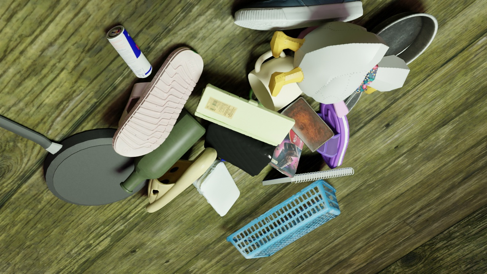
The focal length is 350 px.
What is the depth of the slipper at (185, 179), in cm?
80.8
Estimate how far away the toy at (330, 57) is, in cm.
62.5
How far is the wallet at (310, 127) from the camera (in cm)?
84.0
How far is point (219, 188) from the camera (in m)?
0.90
